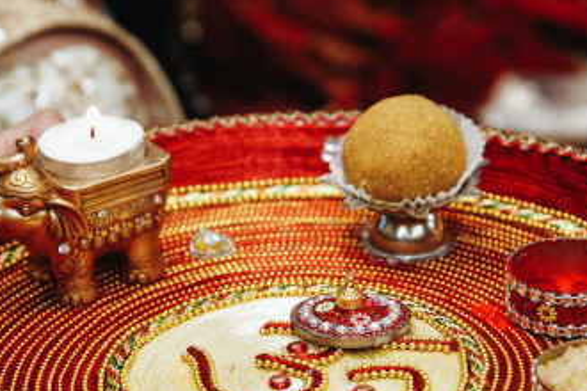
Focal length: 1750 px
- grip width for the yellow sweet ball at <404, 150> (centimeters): 5
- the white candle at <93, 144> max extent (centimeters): 4
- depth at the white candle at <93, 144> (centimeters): 63
